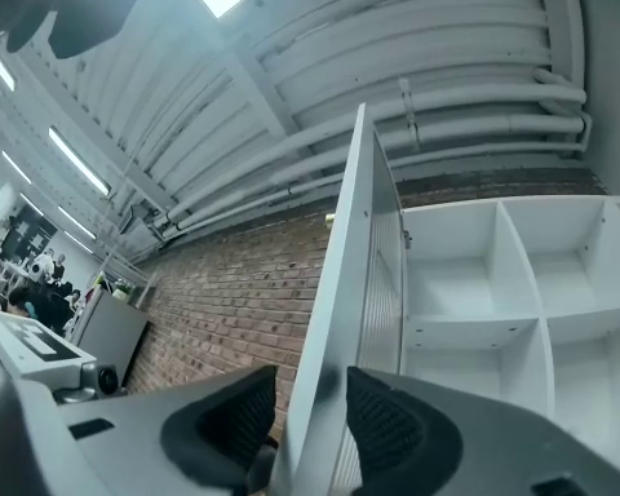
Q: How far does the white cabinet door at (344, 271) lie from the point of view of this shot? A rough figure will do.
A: 5 in
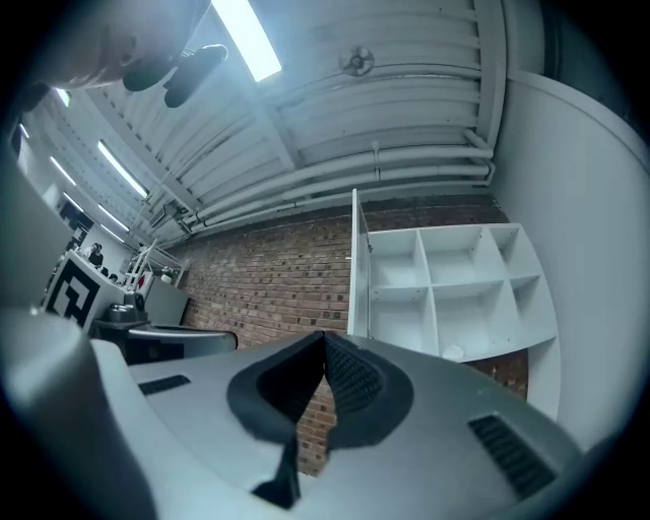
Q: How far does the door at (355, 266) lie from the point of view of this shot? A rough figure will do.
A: 17 in
